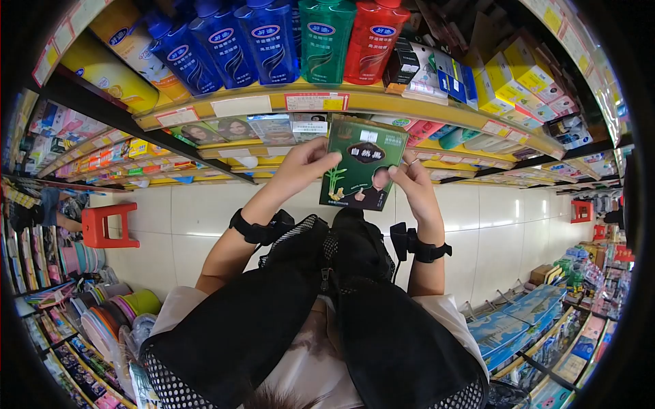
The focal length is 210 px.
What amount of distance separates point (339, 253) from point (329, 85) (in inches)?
11.81

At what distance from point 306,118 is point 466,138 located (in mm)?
419

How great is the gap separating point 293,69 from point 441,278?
400 millimetres

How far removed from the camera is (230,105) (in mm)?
279

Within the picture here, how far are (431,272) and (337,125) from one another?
0.27 metres

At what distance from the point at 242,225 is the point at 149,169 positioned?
80.7 centimetres

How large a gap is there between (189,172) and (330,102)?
2.539 ft

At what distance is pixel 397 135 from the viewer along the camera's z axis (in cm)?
24.5

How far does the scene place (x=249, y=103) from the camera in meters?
0.28

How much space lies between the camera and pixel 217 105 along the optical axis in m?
0.27

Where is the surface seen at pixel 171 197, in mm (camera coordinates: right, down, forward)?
(-1046, -33, 1214)

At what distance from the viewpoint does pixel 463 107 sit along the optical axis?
273mm

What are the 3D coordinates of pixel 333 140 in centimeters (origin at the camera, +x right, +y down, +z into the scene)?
(1.6, -7.7, 25.2)

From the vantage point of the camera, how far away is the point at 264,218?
29.6 centimetres

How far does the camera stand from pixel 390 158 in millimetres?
263

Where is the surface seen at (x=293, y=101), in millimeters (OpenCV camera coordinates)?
(-40, -149, 285)

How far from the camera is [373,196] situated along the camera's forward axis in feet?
0.99

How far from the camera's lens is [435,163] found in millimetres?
813
